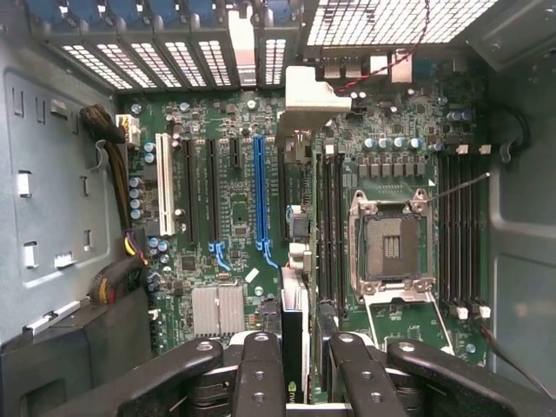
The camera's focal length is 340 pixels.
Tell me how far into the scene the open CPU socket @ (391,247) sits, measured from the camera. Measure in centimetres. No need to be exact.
31
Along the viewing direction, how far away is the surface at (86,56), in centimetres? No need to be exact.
22
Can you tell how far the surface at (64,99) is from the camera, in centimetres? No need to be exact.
22
